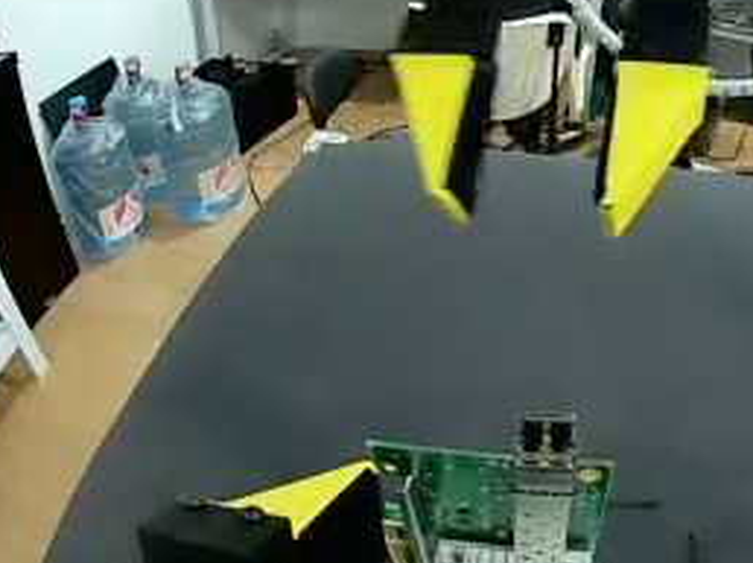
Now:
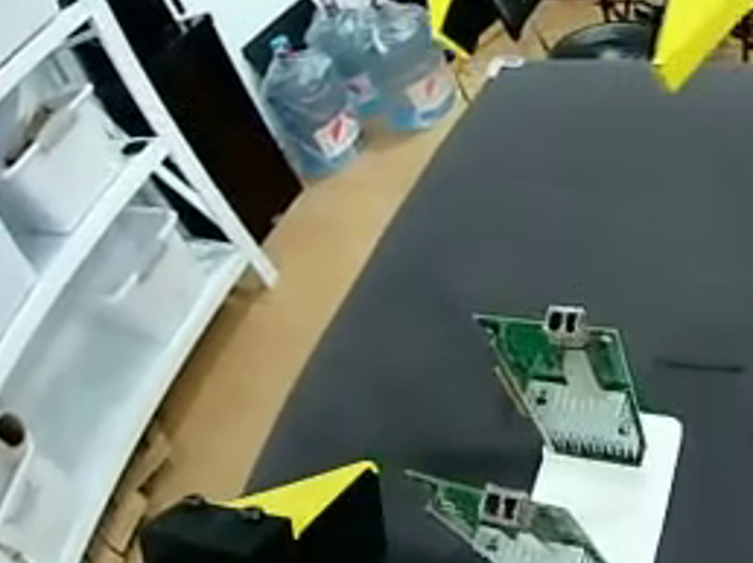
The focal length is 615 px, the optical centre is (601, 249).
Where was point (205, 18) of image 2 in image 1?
[11, 58]
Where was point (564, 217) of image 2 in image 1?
[405, 319]
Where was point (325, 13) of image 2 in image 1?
[126, 79]
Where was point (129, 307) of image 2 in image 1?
out of view
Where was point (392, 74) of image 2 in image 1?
[184, 157]
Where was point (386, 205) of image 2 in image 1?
[164, 302]
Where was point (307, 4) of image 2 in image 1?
[111, 67]
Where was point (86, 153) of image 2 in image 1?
out of view
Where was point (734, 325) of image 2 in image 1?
[636, 452]
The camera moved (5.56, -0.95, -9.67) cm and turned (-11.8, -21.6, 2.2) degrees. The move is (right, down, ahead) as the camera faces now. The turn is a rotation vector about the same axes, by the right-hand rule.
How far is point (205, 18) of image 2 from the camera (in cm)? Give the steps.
Match in image 1: (11, 58)
Lens distortion: too large to triangulate
Estimated depth ≈ 142.6 cm
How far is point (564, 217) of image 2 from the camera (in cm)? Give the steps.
Match in image 1: (405, 319)
Lens distortion: too large to triangulate
Estimated depth ≈ 51.4 cm
